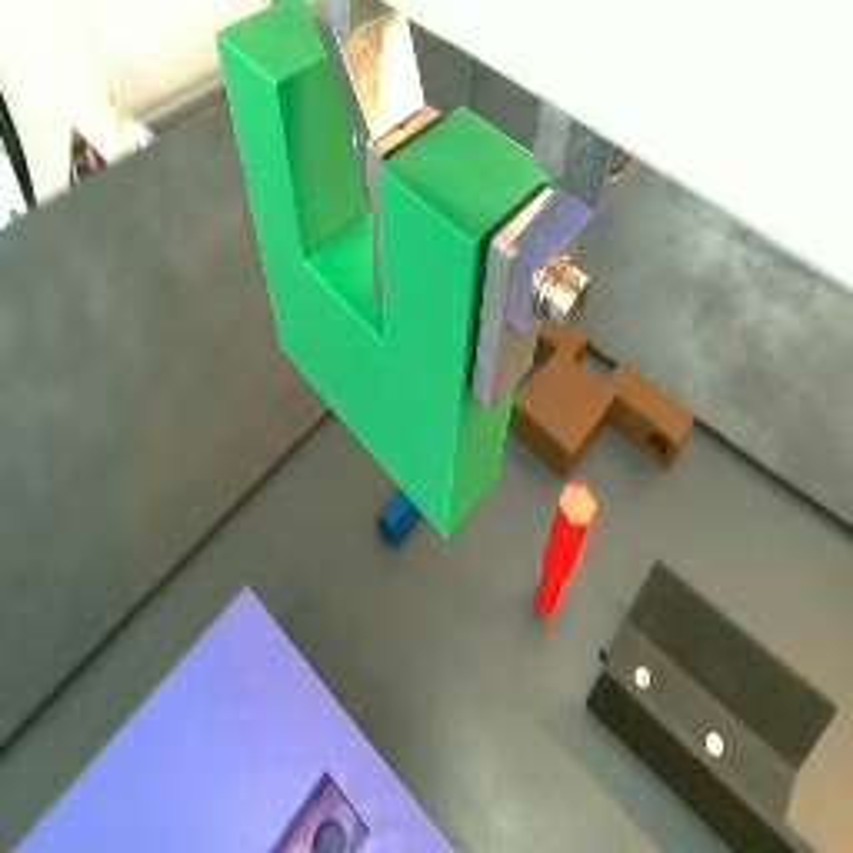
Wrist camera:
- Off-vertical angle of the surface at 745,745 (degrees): 90 deg
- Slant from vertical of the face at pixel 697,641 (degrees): 39 deg
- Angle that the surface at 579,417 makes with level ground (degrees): 0 deg
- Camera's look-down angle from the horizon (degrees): 50 deg
